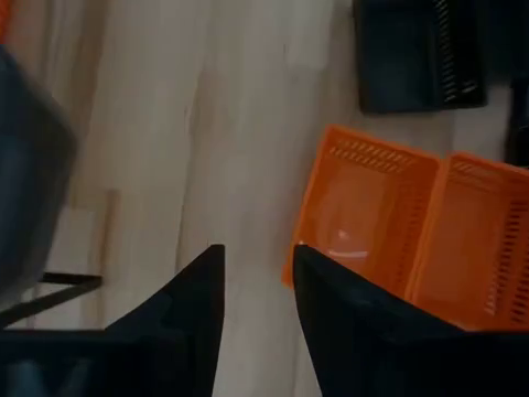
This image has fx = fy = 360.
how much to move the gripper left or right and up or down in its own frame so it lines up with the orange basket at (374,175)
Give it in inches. 6 inches to the right, 2 inches down
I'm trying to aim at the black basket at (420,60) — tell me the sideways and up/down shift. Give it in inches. 8 inches to the right, 3 inches up
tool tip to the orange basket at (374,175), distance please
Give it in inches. 12 inches
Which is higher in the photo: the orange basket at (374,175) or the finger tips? the orange basket at (374,175)
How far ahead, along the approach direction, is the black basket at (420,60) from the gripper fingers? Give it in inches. 12 inches
